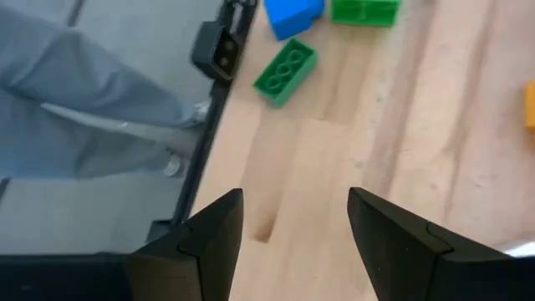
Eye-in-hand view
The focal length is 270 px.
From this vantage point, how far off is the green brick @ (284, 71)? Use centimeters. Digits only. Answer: 27.1
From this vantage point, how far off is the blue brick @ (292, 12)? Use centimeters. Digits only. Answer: 26.4
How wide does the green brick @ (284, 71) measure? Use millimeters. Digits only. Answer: 36
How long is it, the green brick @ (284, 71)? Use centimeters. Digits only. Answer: 6.5
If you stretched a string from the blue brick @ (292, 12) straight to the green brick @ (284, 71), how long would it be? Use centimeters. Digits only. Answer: 5.7
